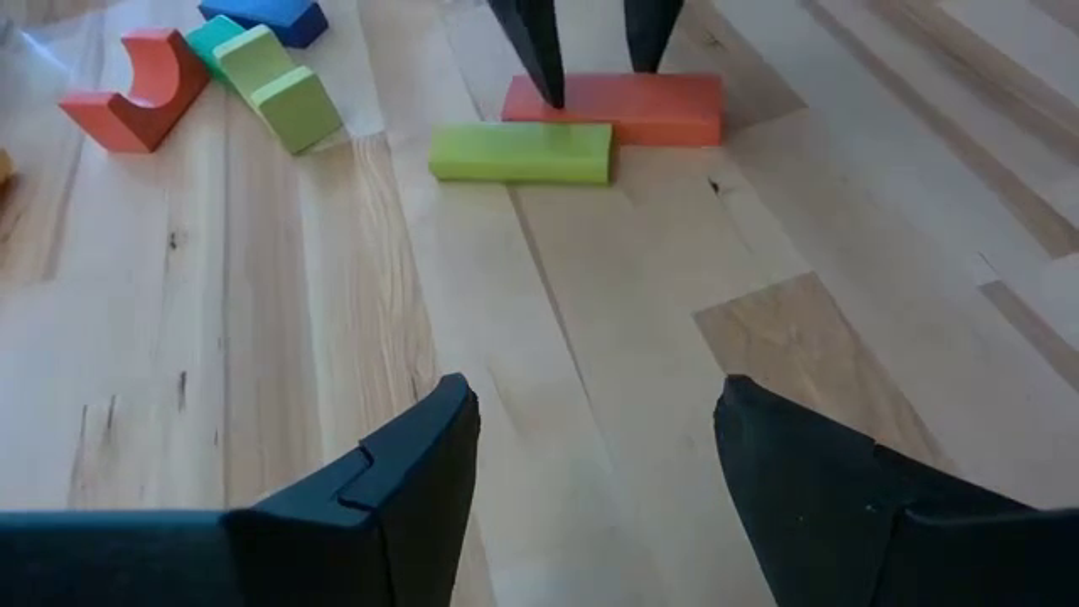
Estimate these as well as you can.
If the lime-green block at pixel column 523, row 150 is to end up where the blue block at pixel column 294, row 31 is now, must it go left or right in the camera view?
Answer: Left
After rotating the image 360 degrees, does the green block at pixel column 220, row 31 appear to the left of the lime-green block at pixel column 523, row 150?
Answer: Yes
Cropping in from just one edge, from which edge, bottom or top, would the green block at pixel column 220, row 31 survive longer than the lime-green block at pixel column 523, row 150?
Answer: Bottom
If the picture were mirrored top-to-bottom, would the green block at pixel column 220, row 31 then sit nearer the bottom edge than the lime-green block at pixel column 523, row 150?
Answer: Yes
